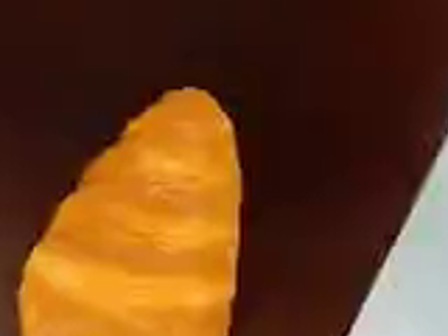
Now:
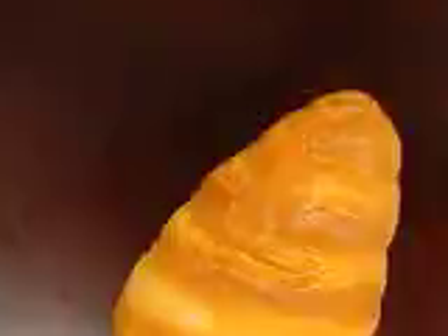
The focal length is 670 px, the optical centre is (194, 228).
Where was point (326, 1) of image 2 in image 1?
[178, 18]
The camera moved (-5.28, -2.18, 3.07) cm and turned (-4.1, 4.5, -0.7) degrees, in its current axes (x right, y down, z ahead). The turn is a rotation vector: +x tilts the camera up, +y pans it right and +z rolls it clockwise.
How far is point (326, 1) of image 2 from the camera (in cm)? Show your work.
Match in image 1: (178, 18)
Lens distortion: small
Corrected for the turn = (178, 18) rotated by (4.1, -4.5, 0.7) degrees = (127, -38)
Parallax in x = 127 - 326 = -199 px
Pixels from centre = 127 - 194 = -67 px
Depth = (focal length * move right - pixels from centre * move ahead) / parallax = (670 * (-5.28) - (-67) * 3.07) / (-199) = (-3537.6 - (-205.69)) / (-199) = -3331.91 / (-199) = 16.7 cm
